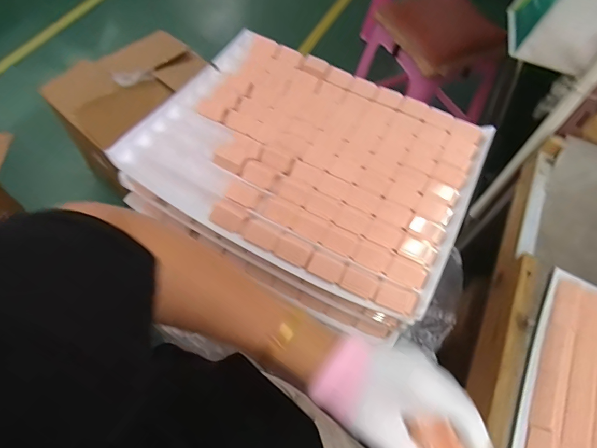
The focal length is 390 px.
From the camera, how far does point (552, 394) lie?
412 mm

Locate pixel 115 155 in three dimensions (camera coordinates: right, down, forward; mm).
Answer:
(-213, -80, 457)

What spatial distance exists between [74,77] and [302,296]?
3.259 ft

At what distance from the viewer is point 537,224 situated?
0.539 metres

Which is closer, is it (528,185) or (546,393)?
(546,393)

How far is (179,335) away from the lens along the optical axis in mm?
635

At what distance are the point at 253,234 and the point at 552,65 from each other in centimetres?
48.1

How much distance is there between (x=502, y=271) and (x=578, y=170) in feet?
0.665

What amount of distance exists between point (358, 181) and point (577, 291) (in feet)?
0.963

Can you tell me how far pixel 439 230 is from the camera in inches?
17.07

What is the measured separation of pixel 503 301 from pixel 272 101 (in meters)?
0.391

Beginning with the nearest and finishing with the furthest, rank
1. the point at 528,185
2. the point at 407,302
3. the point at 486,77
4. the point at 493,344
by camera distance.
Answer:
the point at 407,302 → the point at 493,344 → the point at 528,185 → the point at 486,77

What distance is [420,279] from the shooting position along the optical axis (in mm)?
402

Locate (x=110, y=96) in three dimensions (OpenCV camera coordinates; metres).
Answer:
(-0.522, -0.354, 1.087)

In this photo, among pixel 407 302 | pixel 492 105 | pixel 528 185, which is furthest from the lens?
pixel 492 105

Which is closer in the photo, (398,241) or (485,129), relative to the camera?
(398,241)

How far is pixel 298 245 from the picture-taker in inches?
16.29

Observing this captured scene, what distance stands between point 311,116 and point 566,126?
0.397m

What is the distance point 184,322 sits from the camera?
288mm

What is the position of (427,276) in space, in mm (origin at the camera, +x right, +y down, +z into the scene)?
(134, 54, 407)

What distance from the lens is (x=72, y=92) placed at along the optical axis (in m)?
1.056

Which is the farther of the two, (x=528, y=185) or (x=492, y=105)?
(x=492, y=105)

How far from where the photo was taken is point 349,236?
16.83 inches
